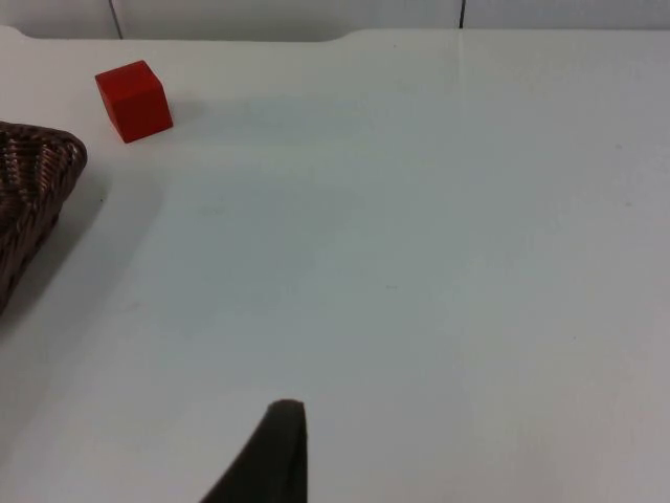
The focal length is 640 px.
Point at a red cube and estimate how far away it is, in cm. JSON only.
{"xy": [134, 100], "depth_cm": 58.2}
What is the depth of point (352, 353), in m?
0.451
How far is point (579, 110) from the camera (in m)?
0.623
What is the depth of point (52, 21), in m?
0.750
